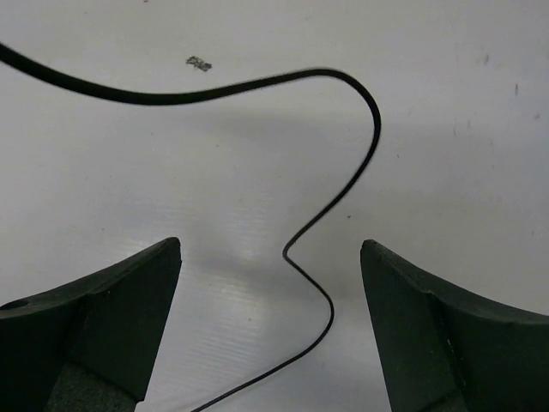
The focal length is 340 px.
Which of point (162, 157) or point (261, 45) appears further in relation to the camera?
point (261, 45)

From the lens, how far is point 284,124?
296mm

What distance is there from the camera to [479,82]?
282mm

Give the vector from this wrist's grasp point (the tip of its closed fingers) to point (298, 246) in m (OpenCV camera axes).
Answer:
(0.018, 0.014, 0.111)

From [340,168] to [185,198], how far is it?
0.132m

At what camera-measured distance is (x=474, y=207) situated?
0.250 m

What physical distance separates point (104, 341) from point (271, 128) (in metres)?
0.236

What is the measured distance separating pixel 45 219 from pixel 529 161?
1.339 feet

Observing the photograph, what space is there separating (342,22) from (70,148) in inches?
11.42

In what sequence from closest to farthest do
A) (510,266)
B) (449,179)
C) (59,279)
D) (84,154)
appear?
(510,266) → (449,179) → (59,279) → (84,154)

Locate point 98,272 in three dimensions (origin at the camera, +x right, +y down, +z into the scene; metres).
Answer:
(-0.056, 0.021, 0.101)

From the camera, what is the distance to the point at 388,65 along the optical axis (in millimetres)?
301

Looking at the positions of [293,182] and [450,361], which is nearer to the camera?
[450,361]

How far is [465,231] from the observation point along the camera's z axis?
0.245m

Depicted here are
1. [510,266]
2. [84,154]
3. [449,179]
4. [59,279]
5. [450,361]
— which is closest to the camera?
[450,361]

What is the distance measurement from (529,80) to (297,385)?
30.3cm

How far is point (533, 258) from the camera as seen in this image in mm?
232

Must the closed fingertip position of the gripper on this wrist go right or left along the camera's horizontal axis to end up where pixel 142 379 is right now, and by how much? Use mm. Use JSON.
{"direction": "left", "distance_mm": 40}

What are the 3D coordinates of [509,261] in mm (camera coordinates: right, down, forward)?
(160, 41, 234)

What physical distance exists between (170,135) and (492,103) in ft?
0.918

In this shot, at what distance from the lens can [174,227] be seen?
0.920ft

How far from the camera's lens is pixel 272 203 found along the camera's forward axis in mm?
274

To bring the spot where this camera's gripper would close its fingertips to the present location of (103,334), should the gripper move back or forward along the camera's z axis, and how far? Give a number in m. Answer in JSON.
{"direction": "back", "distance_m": 0.062}

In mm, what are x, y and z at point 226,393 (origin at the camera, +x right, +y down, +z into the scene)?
(-39, 133, 233)

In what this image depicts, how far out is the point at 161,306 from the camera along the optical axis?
5.02 inches

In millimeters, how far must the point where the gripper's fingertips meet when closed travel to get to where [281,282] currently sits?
111

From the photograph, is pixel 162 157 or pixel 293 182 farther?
pixel 162 157
